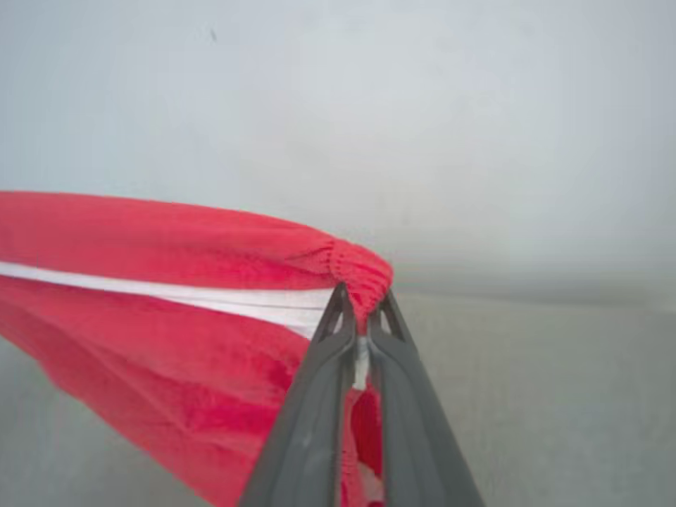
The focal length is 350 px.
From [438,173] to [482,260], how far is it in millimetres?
142

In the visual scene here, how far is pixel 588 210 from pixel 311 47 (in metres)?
0.33

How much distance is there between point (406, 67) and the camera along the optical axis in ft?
1.00

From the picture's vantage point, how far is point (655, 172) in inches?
11.74

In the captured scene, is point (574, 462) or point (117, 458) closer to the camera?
point (574, 462)

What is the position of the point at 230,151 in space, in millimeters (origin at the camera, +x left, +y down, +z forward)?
(129, -124, 428)

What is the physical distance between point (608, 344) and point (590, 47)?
0.27 metres

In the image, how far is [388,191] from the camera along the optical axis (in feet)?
1.33

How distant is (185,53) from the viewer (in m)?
0.36

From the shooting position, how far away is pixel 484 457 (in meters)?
0.28

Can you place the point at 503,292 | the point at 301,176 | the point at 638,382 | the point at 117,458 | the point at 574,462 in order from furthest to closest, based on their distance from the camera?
the point at 503,292 > the point at 301,176 > the point at 117,458 > the point at 638,382 > the point at 574,462

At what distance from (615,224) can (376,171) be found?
0.27 metres

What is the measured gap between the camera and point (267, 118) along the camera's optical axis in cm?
38.3

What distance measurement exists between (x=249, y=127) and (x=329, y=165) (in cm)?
9.7

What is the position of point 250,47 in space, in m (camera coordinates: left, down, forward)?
(0.084, -0.198, 0.336)

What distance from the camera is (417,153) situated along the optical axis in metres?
0.36

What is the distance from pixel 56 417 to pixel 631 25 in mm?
644

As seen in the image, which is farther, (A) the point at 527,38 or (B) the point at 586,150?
(B) the point at 586,150

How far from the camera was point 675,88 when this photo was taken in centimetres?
24.9

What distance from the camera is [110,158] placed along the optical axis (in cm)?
49.5

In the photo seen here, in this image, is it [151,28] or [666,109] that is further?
[151,28]

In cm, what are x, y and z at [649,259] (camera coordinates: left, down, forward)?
(-36.4, 0.7, 36.4)

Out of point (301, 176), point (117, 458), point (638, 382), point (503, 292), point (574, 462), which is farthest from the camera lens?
point (503, 292)
